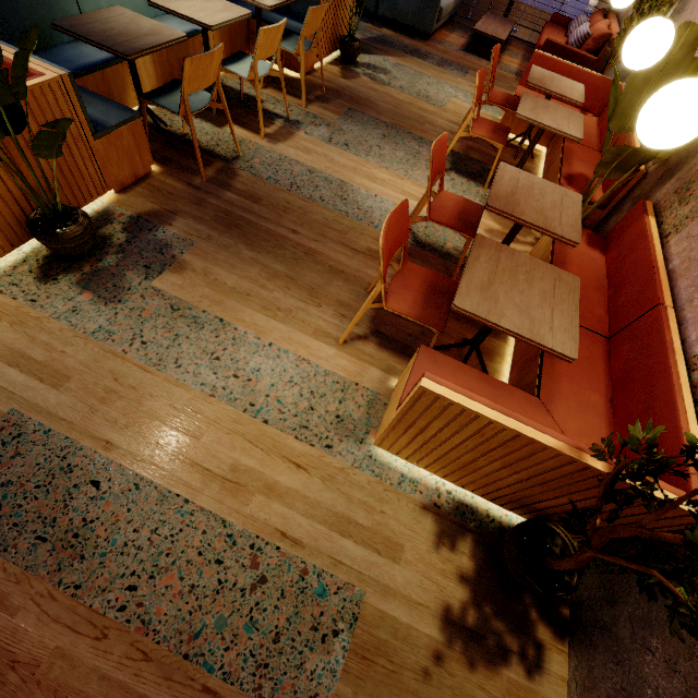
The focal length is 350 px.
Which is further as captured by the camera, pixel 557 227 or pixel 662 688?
pixel 557 227

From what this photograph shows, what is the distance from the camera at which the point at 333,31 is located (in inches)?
188

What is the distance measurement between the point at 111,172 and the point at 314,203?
1570 millimetres

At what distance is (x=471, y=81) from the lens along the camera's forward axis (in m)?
5.61

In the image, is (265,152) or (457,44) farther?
(457,44)

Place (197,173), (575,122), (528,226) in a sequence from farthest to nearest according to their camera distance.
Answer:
(575,122) → (197,173) → (528,226)

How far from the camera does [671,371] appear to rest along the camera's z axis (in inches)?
66.7

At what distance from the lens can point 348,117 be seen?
13.6 ft

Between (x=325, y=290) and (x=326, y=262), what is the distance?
30 cm

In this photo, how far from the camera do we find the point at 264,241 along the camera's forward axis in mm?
2770

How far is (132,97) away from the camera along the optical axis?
10.8 ft

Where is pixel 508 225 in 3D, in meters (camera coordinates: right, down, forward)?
(1.63, -1.26, 3.56)

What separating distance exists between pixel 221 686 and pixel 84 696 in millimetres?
493

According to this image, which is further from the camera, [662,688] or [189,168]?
[189,168]

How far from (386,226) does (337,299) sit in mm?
886

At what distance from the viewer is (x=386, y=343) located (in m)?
2.46

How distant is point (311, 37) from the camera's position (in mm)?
4348

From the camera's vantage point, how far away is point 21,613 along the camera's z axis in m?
1.39

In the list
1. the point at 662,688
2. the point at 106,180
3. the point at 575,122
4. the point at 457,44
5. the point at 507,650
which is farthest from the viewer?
the point at 457,44

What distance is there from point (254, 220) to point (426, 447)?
2244 millimetres

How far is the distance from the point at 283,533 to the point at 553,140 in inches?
213

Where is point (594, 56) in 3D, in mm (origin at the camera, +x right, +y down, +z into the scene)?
(4124, -4910, 5852)

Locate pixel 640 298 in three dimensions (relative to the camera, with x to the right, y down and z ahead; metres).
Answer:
(1.79, -0.31, 2.14)
